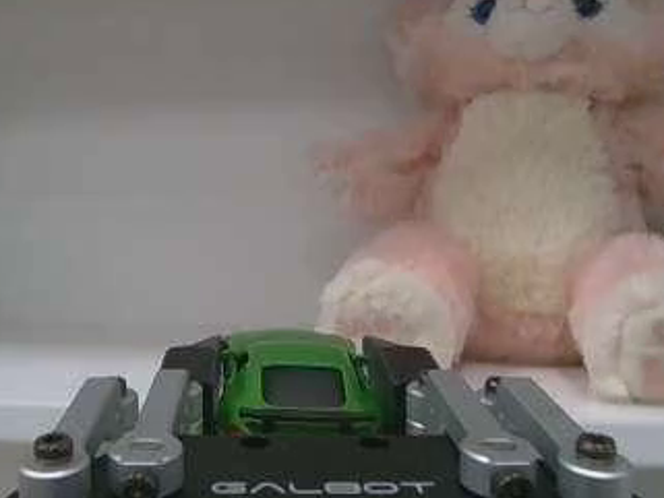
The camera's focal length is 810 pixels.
Q1. How far apart, point to point, are point (441, 255) and point (441, 286)? Give it in metres. Just the number.
A1. 0.029

Q2. which is deeper point (555, 184) or point (29, 410)
A2. point (555, 184)

Q3. In terms of depth, which comes first from the camera: point (441, 286) or point (114, 112)?
A3. point (441, 286)

Q4. Tell me the distance between point (265, 273) and point (501, 129). Give it in metres. Just the number.
A4. 0.215

Q5. How far away from the viewer does point (501, 129) sit? Give it in metres. Just the number.
A5. 0.453

Q6. More than 0.93 m between the camera and point (265, 273)?
A6. no

Q7. Next, the distance between point (555, 184) and point (114, 112). Give it in metres. Just the number.
A7. 0.330

